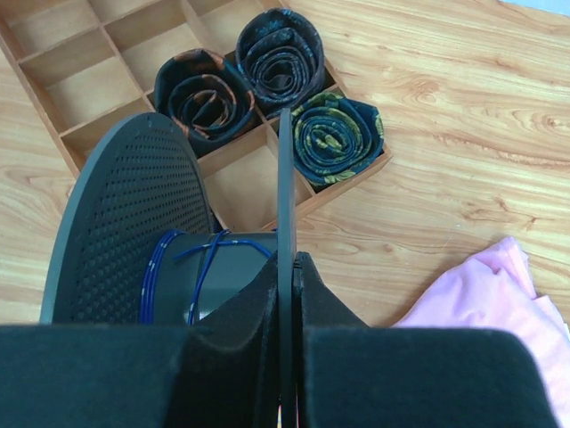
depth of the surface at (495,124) 42.7 cm
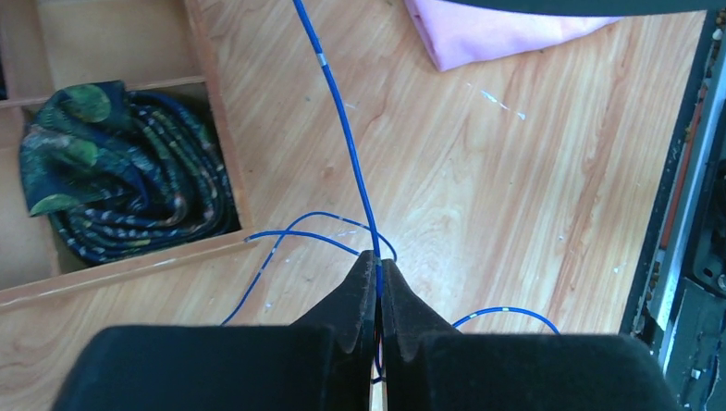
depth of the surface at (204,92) 21.9 cm
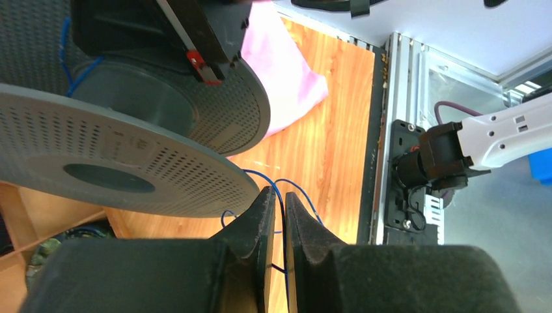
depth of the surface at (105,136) 11.7 cm
